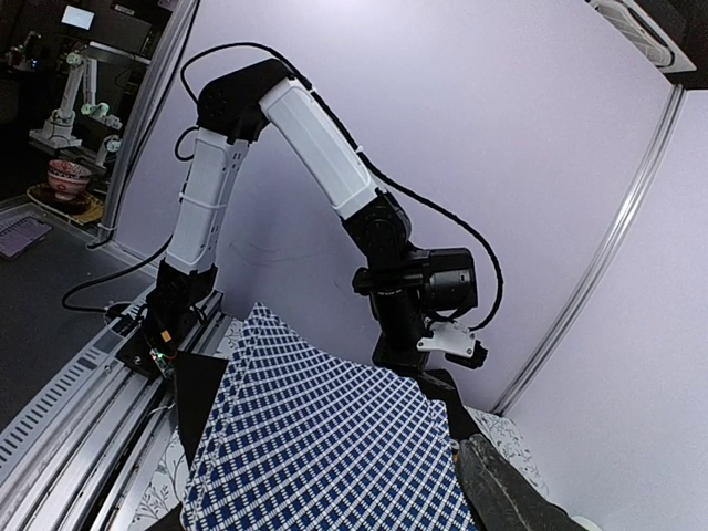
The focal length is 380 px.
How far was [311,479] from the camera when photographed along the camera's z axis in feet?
0.250

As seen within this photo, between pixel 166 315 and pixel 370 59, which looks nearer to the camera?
pixel 166 315

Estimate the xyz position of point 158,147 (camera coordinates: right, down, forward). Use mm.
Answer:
(-394, -232, 660)

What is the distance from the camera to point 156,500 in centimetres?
31.0

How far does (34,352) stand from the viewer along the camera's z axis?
0.371m

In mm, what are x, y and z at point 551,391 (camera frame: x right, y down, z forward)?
(447, 291, 750)

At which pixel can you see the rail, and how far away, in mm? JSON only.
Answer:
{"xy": [77, 387], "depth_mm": 373}

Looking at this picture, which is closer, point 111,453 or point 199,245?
point 111,453

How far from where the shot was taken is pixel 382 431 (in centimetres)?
10.2

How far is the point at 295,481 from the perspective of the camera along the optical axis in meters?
0.074

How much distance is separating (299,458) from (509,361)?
0.871 metres

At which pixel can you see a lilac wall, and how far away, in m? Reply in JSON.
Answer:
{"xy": [531, 166], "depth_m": 0.693}

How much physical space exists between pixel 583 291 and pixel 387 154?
54.4 centimetres

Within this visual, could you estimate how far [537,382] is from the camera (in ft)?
2.649

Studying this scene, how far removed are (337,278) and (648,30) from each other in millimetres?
2613

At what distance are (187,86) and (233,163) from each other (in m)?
0.300

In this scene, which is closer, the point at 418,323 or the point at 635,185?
the point at 418,323

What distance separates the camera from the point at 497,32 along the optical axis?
60.3 centimetres

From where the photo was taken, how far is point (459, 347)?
1.523 ft
